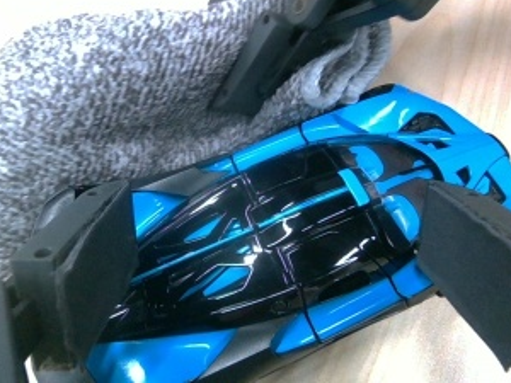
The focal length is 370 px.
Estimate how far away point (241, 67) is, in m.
0.113
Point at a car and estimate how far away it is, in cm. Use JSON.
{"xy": [278, 225], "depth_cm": 8.8}
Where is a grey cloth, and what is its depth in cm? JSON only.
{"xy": [91, 114], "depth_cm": 10.6}
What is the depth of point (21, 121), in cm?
10.1
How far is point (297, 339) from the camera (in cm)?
8.2
